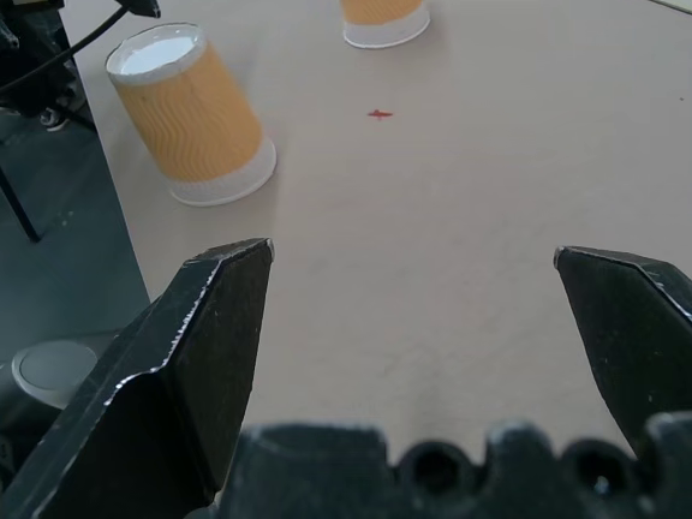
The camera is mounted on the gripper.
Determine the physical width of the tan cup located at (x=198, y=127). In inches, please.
Approximately 2.3 in.
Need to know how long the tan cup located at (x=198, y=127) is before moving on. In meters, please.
Approximately 0.101 m.
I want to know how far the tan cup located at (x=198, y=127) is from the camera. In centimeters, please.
Approximately 25.1 cm.
